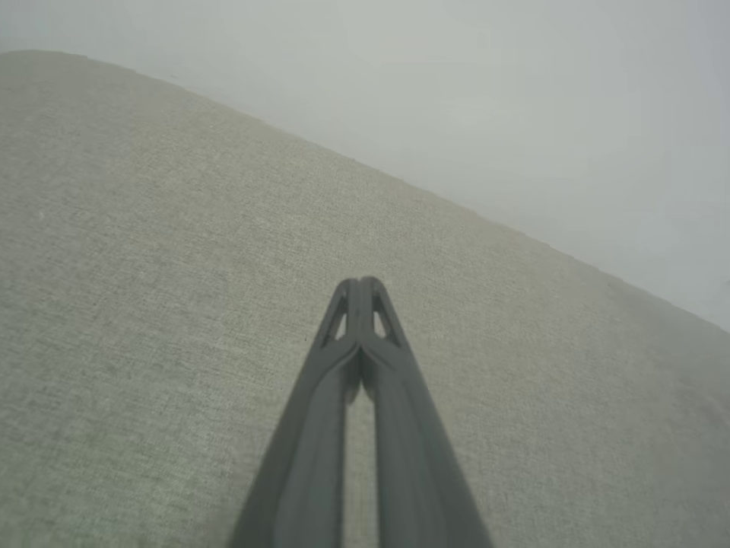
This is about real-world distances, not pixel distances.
Measured point to point, point [217, 308] and point [34, 326] are 7.9 cm apart.
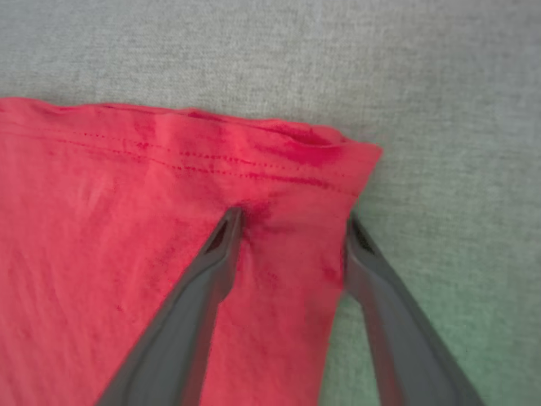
Measured point to point, point [382, 291] and point [388, 316] are 0.6 cm apart.
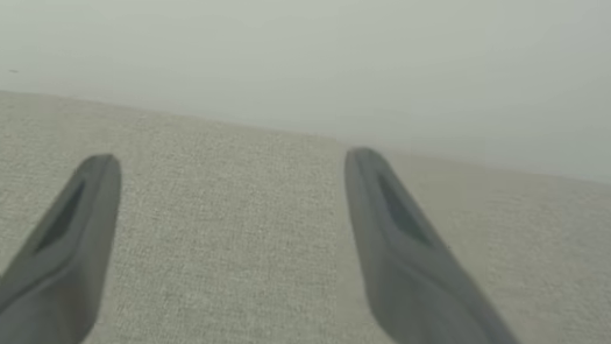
Measured point to point, point [97, 127] and point [371, 62] are 30.0 cm apart.
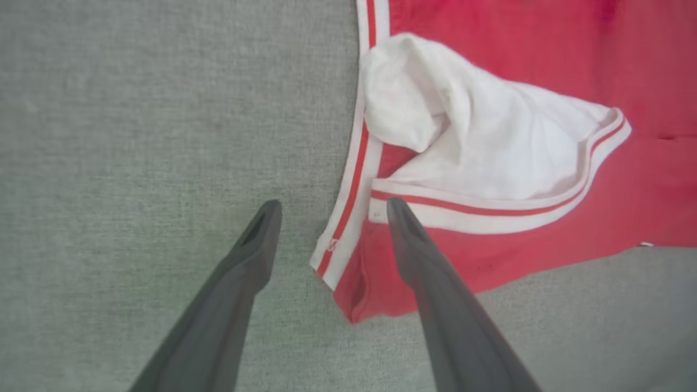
Measured point to point, point [81, 268] and point [417, 193] are 14.5 cm apart.
